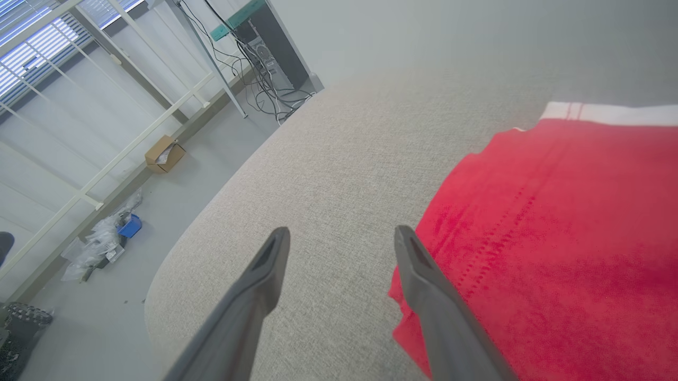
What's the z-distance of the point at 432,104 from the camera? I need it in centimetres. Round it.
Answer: 29 cm
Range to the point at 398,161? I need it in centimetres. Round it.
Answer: 24 cm
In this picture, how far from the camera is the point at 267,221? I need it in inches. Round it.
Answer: 11 in
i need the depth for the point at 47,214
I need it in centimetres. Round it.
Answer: 163 cm
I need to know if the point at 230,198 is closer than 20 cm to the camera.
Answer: No
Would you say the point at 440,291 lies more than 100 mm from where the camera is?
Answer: No
